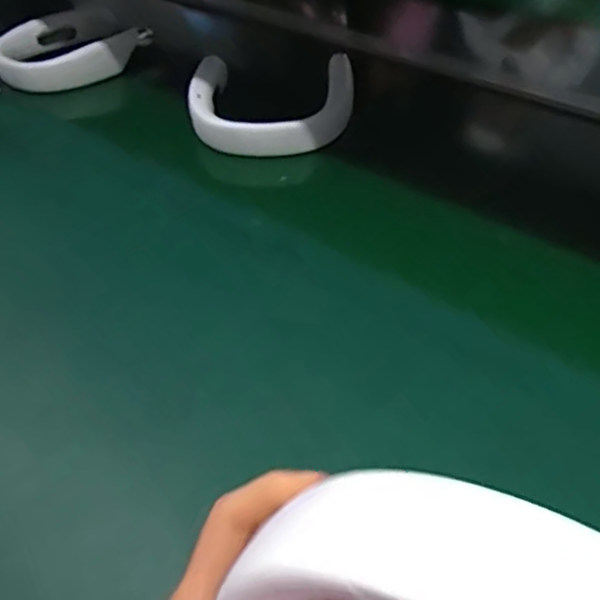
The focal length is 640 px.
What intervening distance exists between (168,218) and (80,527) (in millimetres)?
338

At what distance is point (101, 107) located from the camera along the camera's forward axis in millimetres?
931

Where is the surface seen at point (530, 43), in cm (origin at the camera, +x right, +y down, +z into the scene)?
(63.2, -70.6, 161.7)

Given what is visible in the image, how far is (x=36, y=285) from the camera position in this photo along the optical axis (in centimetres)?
66.2

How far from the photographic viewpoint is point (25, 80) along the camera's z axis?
0.863 meters

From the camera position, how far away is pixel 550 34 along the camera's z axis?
1591 mm

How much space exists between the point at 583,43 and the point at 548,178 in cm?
46.7

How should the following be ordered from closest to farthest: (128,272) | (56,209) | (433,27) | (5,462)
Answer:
1. (5,462)
2. (128,272)
3. (56,209)
4. (433,27)

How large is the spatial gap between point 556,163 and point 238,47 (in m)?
1.151

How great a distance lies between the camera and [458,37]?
1894 millimetres

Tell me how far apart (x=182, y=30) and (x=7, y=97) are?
0.471m

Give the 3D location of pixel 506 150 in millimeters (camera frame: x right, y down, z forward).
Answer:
(651, -471, 1905)

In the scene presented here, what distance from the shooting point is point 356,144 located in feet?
5.735

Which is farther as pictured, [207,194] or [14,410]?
[207,194]

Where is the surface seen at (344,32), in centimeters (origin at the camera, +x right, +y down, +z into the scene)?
(9.4, -57.5, 130.6)

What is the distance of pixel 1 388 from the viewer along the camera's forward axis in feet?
1.821

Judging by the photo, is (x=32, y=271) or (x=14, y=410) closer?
(x=14, y=410)

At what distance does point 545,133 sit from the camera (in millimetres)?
1849

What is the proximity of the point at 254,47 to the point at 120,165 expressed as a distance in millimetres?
652

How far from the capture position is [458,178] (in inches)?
77.41

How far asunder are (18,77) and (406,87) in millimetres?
1042

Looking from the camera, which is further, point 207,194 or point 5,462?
point 207,194

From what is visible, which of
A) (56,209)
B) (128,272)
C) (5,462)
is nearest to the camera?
(5,462)
